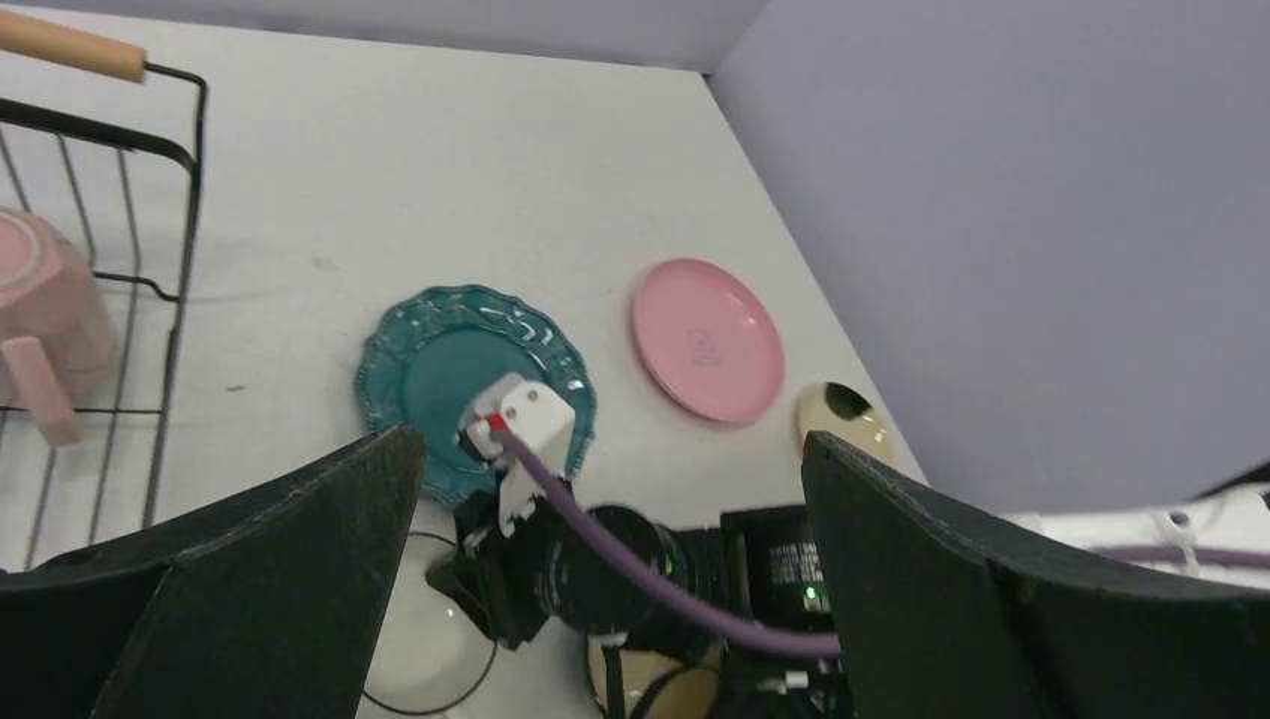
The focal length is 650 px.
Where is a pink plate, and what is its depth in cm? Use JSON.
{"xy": [707, 340], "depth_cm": 72.9}
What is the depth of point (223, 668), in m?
0.078
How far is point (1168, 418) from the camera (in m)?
0.668
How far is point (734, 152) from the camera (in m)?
0.928
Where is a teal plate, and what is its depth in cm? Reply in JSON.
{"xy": [460, 336], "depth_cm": 57.1}
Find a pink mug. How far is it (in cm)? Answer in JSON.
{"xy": [59, 340], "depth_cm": 34.7}
